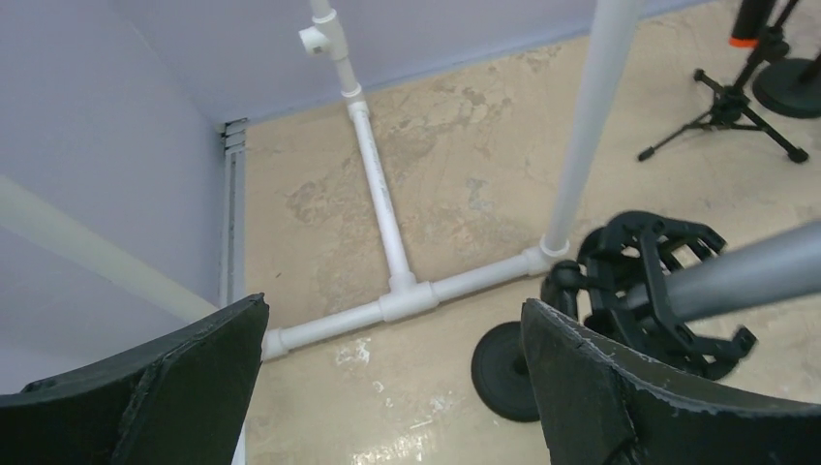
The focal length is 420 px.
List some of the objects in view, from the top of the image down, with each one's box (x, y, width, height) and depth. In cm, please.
- black mini tripod: [637, 0, 171, 164], 52.9 cm
- white PVC pipe frame: [262, 0, 382, 359], 24.2 cm
- black round stand base: [752, 58, 69, 61], 58.6 cm
- black shock mount: [540, 211, 216, 170], 23.1 cm
- black round stand base: [471, 322, 68, 100], 46.0 cm

